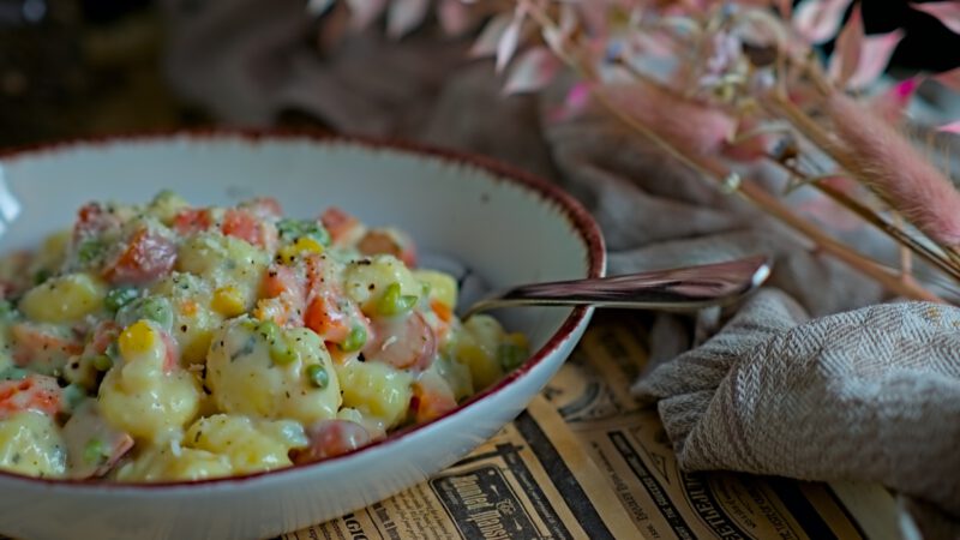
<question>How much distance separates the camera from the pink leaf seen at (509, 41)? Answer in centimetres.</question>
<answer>65.3 cm</answer>
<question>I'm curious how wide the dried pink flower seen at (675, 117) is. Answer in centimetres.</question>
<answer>1.7 cm</answer>
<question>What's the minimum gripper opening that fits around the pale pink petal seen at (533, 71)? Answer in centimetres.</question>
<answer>1.4 cm</answer>
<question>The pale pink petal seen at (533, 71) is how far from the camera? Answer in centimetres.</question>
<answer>67.3 cm</answer>
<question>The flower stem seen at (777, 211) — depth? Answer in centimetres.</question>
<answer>61.5 cm</answer>
